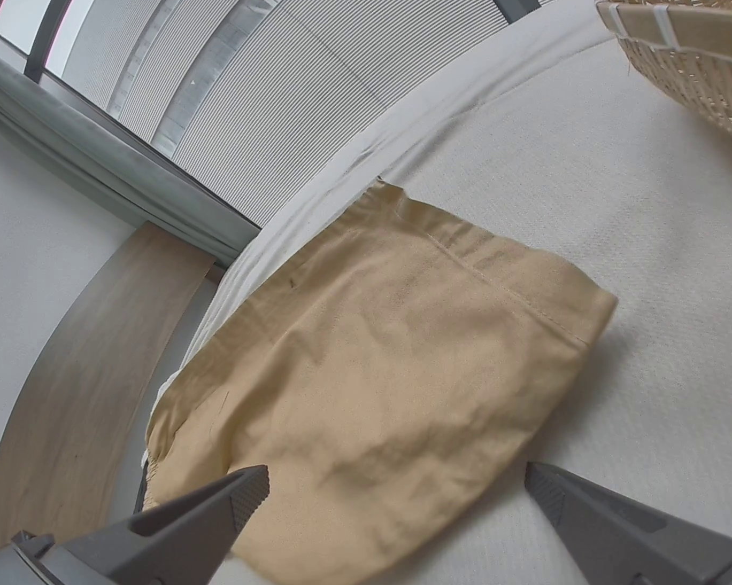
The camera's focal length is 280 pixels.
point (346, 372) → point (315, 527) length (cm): 9.0
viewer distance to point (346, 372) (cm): 16.8
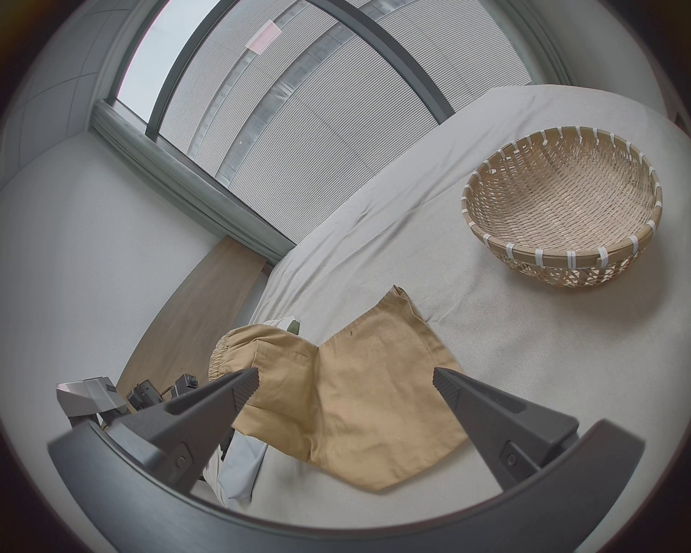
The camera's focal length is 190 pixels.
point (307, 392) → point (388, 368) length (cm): 17.3
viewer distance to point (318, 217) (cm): 133.4
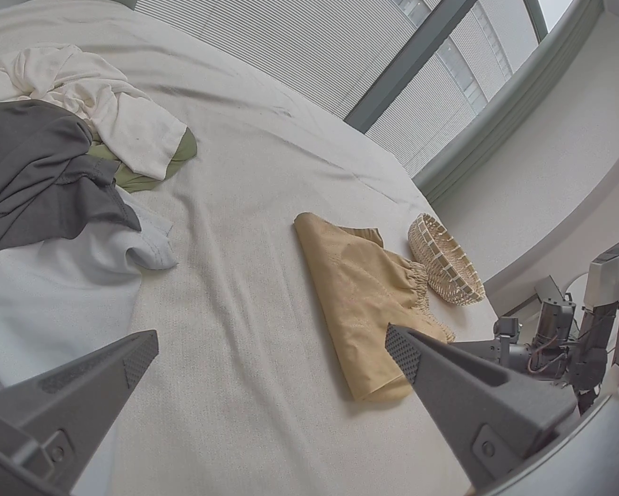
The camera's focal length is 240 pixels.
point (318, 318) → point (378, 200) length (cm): 49.8
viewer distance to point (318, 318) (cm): 30.5
